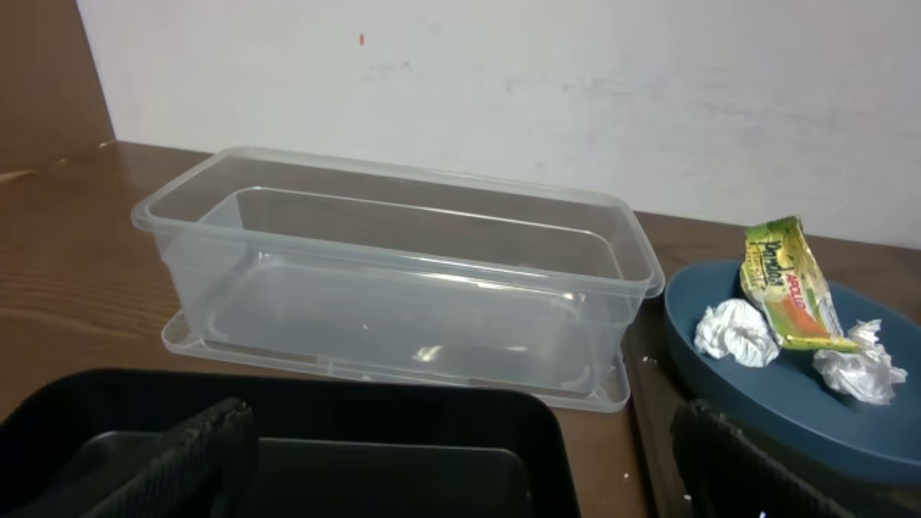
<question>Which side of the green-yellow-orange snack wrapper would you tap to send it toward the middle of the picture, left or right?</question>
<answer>right</answer>
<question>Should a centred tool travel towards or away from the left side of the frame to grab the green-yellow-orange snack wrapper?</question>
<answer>away from</answer>
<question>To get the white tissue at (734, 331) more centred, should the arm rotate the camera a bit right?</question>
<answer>yes</answer>
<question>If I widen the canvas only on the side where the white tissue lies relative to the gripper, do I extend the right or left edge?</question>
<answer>right</answer>
